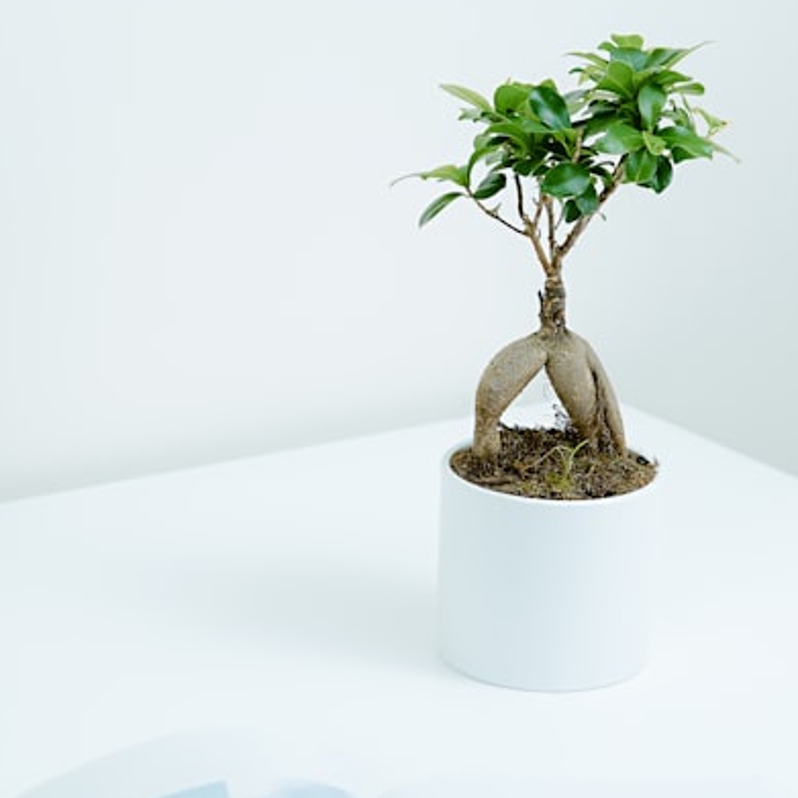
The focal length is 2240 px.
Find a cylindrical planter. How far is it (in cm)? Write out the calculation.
Location: (543, 584)
Opposite edges: (439, 560), (647, 611)
Span in pixels = √((647 - 439)² + (611 - 560)²) = 214 px
Actual span ≈ 11.9 cm
Depth = focal length × actual span / span in pixels = 2240 × 11.9 / 214 = 124.6 cm
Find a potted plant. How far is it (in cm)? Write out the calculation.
Location: (576, 468)
Opposite edges: (533, 688), (601, 45)
Span in pixels = √((601 - 533)² + (688 - 45)²) = 647 px
Actual span ≈ 35.8 cm
Depth = focal length × actual span / span in pixels = 2240 × 35.8 / 647 = 123.9 cm
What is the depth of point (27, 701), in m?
1.25
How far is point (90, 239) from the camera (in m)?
1.52
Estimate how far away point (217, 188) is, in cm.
155.2
